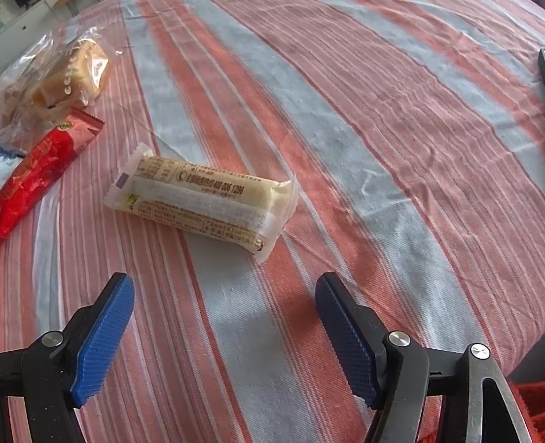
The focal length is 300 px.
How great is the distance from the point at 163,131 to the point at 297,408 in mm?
175

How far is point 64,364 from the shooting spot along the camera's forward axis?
61 millimetres

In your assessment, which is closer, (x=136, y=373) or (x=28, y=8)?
(x=136, y=373)

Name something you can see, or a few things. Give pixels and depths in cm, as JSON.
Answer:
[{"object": "red packet", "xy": [38, 172], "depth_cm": 16.4}, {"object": "pale bar", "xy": [205, 202], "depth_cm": 13.5}]

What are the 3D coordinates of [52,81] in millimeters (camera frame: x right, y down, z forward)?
(-177, -115, 181)

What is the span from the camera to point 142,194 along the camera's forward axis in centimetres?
14.7

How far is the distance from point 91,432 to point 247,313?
0.10 m

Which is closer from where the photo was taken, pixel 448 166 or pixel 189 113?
pixel 448 166

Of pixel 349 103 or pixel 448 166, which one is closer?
pixel 448 166

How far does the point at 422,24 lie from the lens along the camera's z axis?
19.9 cm

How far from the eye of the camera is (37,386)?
0.05 metres

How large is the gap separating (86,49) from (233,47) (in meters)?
0.13

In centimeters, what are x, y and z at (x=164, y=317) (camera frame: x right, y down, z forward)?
(-4.8, 4.5, 12.8)

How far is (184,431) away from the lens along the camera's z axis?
0.340 feet

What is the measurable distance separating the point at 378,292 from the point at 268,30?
219mm

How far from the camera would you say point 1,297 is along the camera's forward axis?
14.4 cm

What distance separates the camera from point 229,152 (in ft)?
0.55

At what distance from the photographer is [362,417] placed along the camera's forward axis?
3.87 inches
